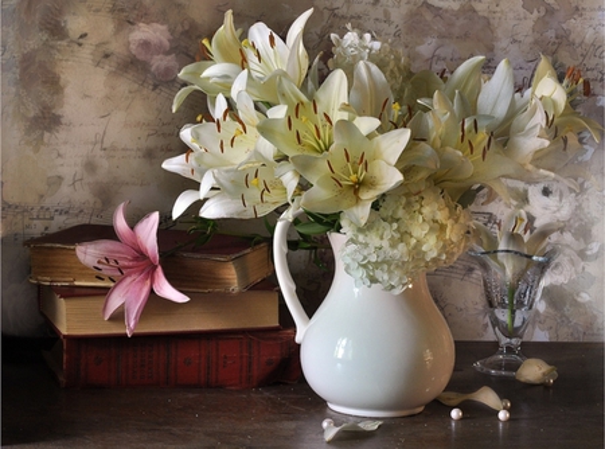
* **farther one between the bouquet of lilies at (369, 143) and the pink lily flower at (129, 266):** pink lily flower
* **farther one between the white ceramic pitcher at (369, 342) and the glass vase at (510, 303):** glass vase
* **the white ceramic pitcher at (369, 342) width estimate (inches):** 6.1
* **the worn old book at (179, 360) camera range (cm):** 135.8
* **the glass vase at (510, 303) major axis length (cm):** 14.0
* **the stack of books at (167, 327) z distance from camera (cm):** 134.9
